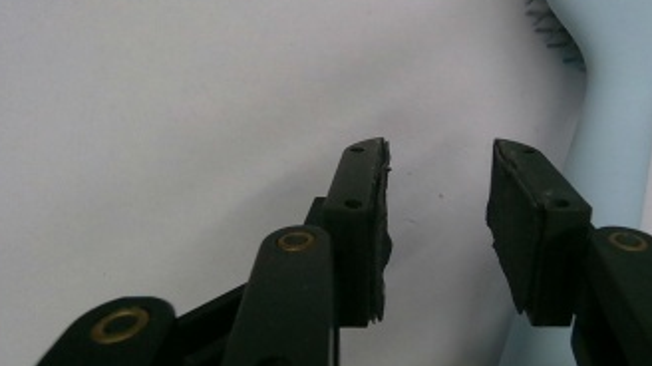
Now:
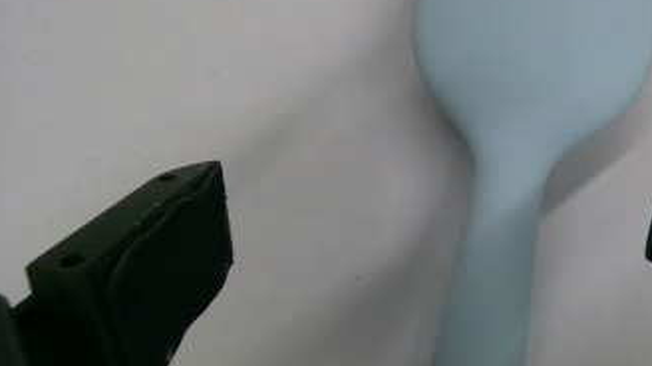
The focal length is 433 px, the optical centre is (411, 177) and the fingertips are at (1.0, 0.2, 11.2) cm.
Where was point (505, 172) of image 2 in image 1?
[627, 82]
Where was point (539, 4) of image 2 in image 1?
out of view
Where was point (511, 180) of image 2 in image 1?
[634, 89]
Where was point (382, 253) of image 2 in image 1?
[468, 172]
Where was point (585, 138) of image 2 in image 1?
out of view
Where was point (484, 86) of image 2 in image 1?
out of view
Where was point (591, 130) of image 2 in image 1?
out of view
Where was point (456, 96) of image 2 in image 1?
[582, 5]
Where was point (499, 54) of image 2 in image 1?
out of view
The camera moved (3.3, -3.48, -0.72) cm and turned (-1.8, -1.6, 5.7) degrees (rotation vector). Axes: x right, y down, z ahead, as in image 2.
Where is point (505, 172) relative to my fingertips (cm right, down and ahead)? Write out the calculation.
In image 1: (627, 82)
Lens distortion: small
With the camera's turn undone = (627, 82) rotated by (1.8, 1.6, -5.7) degrees = (633, 44)
Shift in x = 633 − 505 = 128 px
Pixels from centre = 633 − 411 = 222 px
Depth = (focal length × move right − pixels from centre × move ahead) / shift = (433 × 3.3 − 222 × (-0.72)) / 128 = (1428.9 − (-159.84)) / 128 = 1588.74 / 128 = 12.4 cm
Right of the camera = (x − centre x) × depth / focal length = (505 − 411) × 12.4 / 433 = 2.7 cm
Down from the camera = (y − centre y) × depth / focal length = (172 − 177) × 12.4 / 433 = -0.1 cm
From the fingertips = (right, down, depth) − fingertips = (2.7, -0.1, 12.4) − (1.0, 0.2, 11.2) = (1.7, -0.3, 1.2) cm
Between the fingers? maybe
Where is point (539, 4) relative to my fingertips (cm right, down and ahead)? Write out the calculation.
In image 1: out of view, so can't triangulate
Depth ≈ 12.2 cm
Right of the camera = (x − centre x) × depth / focal length = (539 − 411) × 12.2 / 433 = 3.6 cm
Down from the camera = (y − centre y) × depth / focal length = (4 − 177) × 12.2 / 433 = -4.9 cm
From the fingertips = (right, down, depth) − fingertips = (3.6, -4.9, 12.2) − (1.0, 0.2, 11.2) = (2.6, -5.1, 1.0) cm
Between the fingers? no
